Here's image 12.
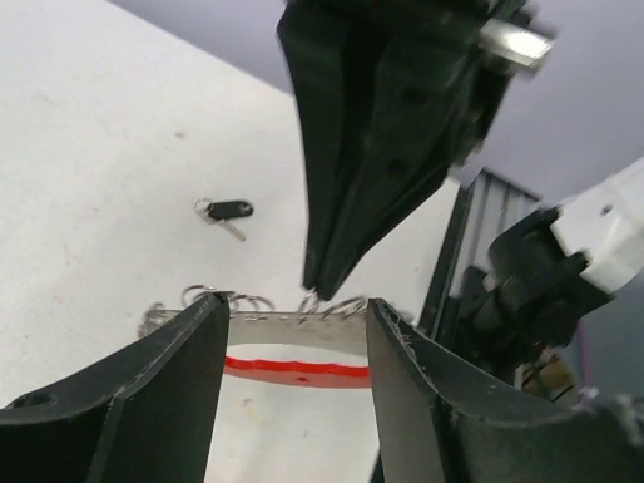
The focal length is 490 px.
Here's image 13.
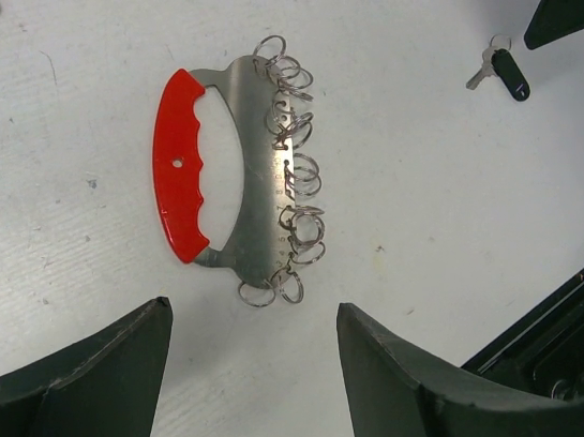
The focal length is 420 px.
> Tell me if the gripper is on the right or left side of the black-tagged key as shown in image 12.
right
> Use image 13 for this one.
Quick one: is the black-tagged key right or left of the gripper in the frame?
right
